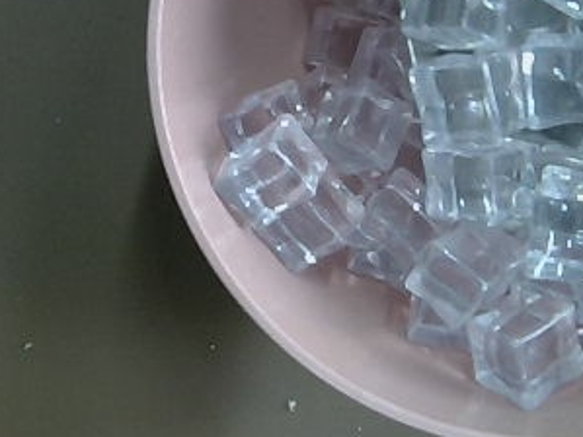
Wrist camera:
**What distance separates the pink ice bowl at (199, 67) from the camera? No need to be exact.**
26cm

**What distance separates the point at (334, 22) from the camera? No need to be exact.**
30cm

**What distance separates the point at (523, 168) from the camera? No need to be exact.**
24cm

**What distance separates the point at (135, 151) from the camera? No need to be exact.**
33cm

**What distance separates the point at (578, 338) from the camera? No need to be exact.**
26cm

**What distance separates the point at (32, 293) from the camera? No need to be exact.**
33cm

